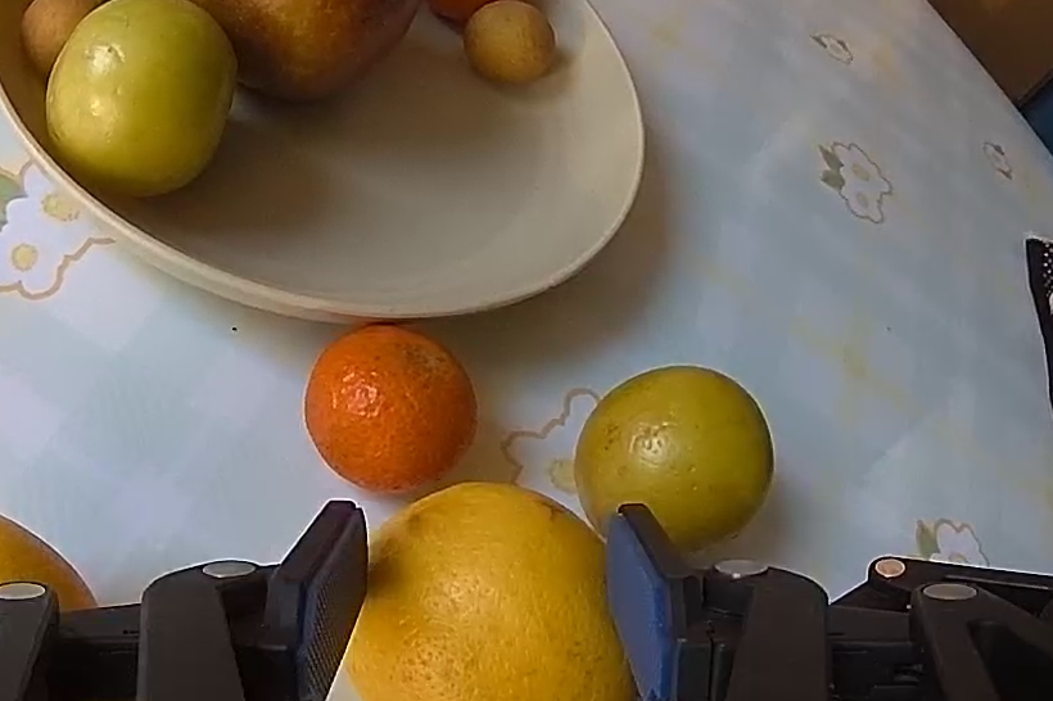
In this photo, which edge of the green fruit at (143,78) faces toward the small yellow fruit at (506,37): right or left?
right
If the wrist camera rolled 180 degrees about its lens axis, on which side of the green fruit at (143,78) would the small yellow fruit at (506,37) appear, left or right?
left
